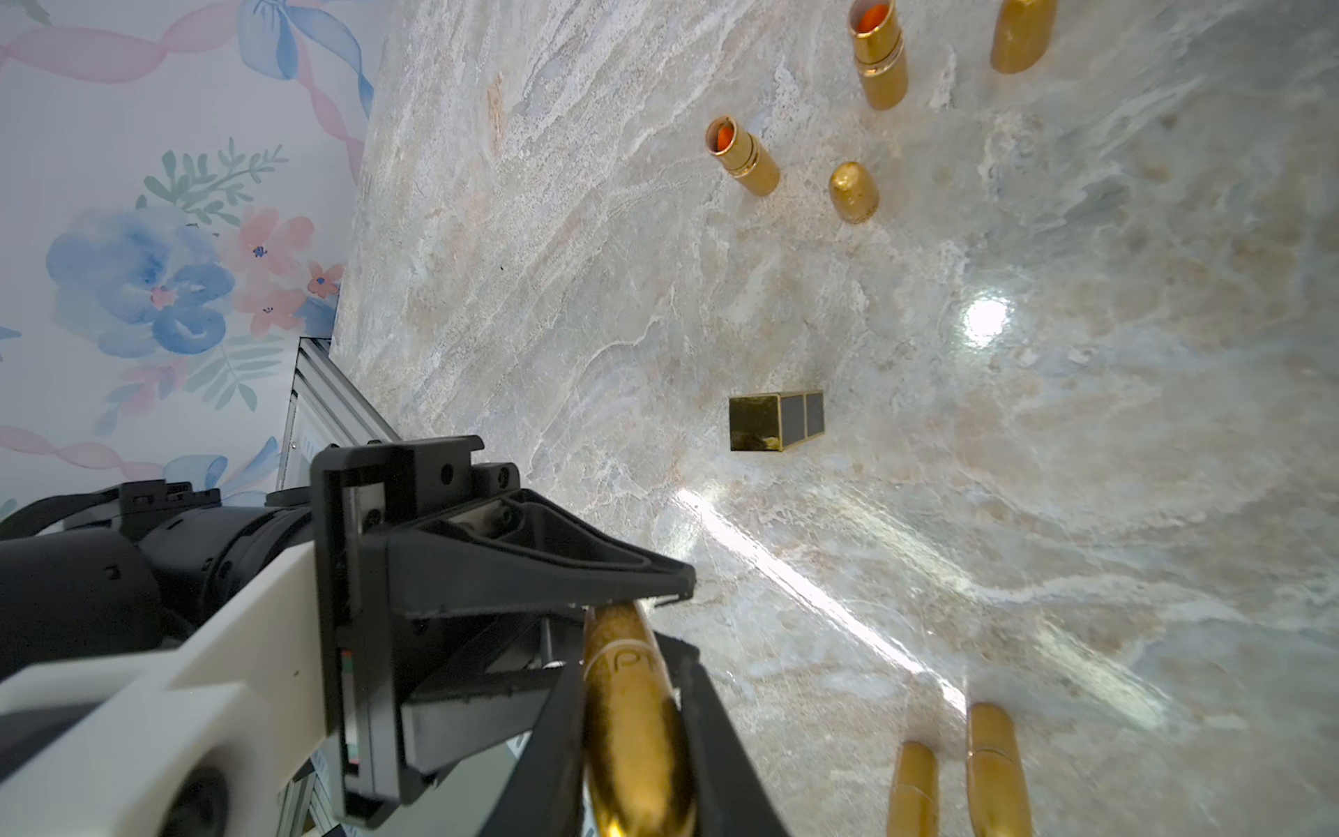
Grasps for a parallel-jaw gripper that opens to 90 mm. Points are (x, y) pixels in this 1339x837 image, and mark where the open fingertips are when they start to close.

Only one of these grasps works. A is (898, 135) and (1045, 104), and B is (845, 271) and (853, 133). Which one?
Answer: B

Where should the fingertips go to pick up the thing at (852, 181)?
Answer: [[819, 229], [900, 172]]

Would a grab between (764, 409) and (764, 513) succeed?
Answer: No

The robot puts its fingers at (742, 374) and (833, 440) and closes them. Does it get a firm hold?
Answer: Yes

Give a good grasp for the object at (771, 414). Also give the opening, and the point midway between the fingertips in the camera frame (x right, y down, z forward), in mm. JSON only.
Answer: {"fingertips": [[782, 376], [785, 458]], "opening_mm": 36, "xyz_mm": [67, -1, 220]}

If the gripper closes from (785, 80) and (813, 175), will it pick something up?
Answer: No

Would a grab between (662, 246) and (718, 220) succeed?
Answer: No

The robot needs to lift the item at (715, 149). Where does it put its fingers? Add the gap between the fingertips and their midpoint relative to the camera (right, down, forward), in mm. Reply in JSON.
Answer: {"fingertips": [[720, 197], [778, 124]], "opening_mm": 40, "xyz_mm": [55, -123, 240]}

